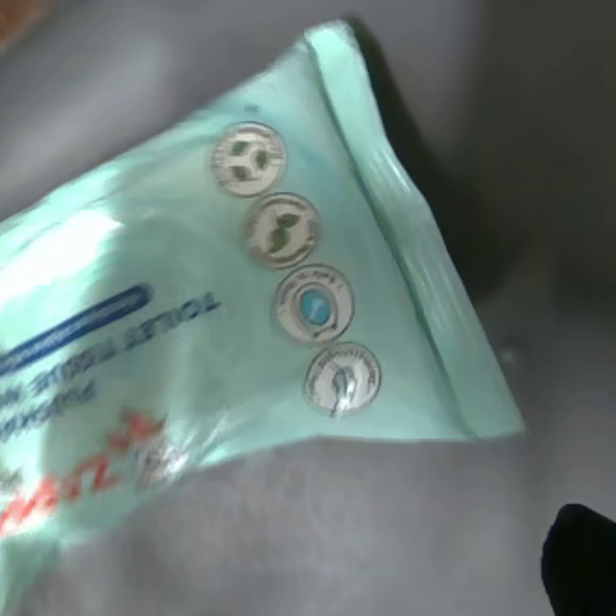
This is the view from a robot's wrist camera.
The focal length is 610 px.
Q: does the gripper's pointing line pass within 1 centimeter of the pale green pouch
A: No
Q: How deep is the pale green pouch relative to the fingertips, in the gripper's pointing direction (centimeters)?
A: 3.6
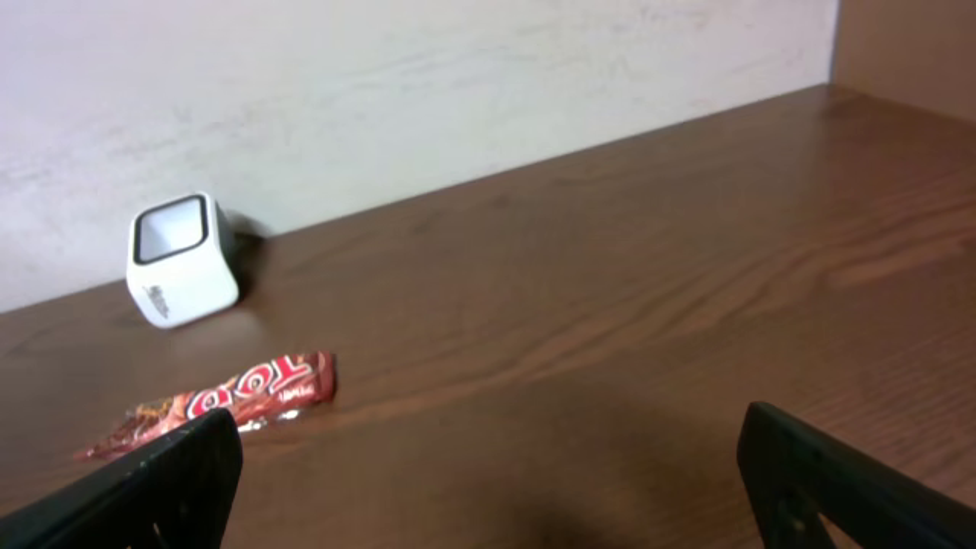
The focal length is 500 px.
Q: How deep is the red wrapper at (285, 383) relative to the fingertips, in the gripper's pointing direction (centimeters)?
A: 20.4
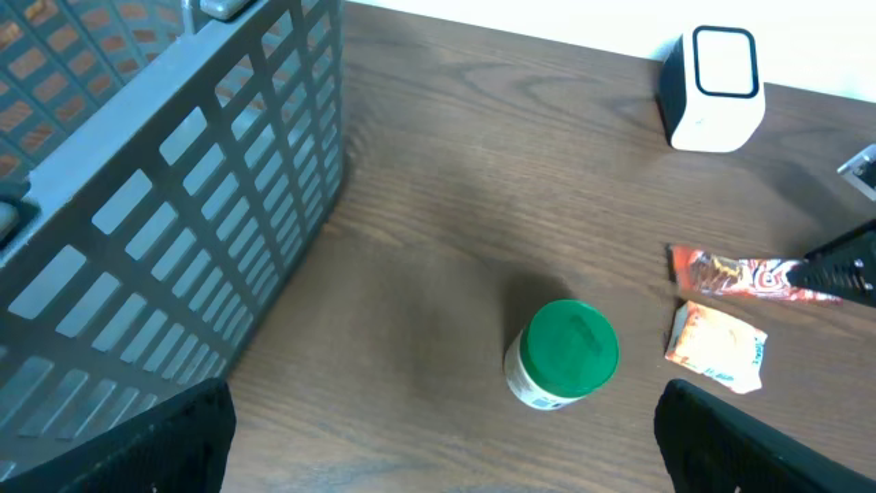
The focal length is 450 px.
Q: How deep is the red wrapper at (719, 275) relative to the fingertips, in the gripper's pointing direction (centimeters)?
A: 31.2
